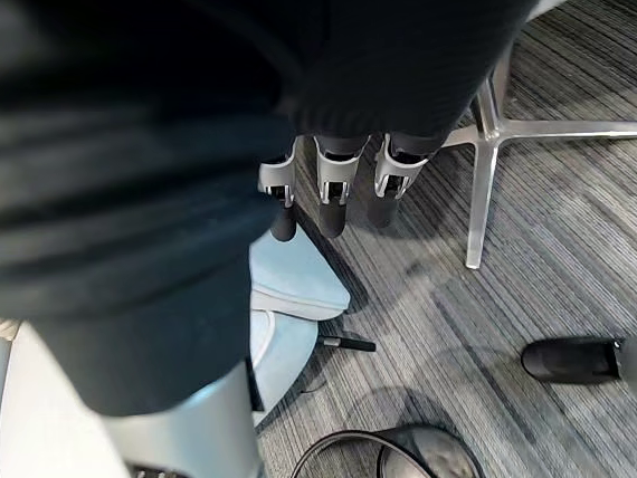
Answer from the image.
Which lies at the greater depth: the point at (393, 308) or the point at (268, 251)? Tell me briefly. The more distant is the point at (393, 308).
Not the pixel distance, the real one: how far is the point at (393, 308) from the point at (635, 193)? Tell me briefly. I'd say 41.1 cm.
Along the viewing direction, how far away is the point at (624, 107)? Tell me briefly. It's about 53.7 cm away.
how much farther is the point at (496, 85) compared to the point at (635, 193)
Tell me briefly. About 7.7 cm.
Order the point at (214, 342) and the point at (631, 175) by distance to the camera: which is closest? Tell me briefly. That's the point at (214, 342).
